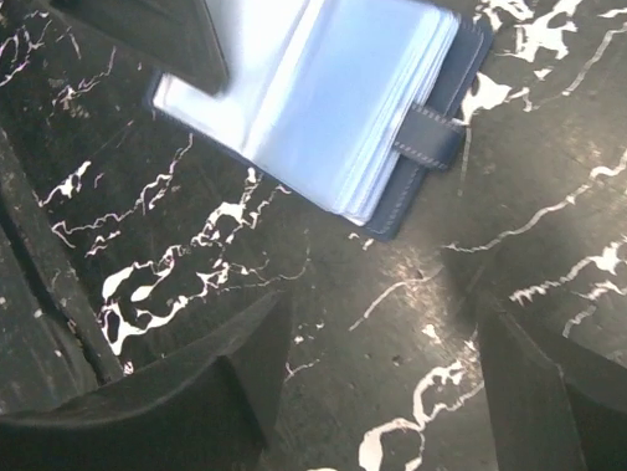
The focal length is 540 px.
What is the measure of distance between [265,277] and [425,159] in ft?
0.33

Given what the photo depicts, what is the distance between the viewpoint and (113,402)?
0.260 ft

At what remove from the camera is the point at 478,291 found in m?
0.23

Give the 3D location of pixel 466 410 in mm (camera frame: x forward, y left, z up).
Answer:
(231, -68, -78)

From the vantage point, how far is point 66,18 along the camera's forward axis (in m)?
0.23

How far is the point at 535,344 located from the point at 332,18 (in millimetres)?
191

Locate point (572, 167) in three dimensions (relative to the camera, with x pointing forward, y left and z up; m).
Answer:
(0.211, -0.108, 0.028)

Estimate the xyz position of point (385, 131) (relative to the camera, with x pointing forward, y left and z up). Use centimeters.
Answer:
(23.2, -3.2, 4.5)

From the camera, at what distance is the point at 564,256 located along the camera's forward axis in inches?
8.37

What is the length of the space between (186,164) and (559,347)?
0.24 metres

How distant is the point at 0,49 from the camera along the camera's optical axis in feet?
1.15

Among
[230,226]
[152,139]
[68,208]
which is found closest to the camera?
[230,226]

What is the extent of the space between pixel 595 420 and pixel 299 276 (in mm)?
208

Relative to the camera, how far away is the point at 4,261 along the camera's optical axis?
355mm

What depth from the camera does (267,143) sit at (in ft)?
0.83

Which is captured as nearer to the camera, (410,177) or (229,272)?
(410,177)

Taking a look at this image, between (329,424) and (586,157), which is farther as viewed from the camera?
(329,424)

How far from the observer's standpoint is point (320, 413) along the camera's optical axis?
0.859 ft

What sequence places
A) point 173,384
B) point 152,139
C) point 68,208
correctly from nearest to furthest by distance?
point 173,384 < point 152,139 < point 68,208

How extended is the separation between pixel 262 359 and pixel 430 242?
13.7 centimetres

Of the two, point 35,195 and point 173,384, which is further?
point 35,195

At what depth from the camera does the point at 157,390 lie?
0.08m

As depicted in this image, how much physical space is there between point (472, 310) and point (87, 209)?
0.727ft
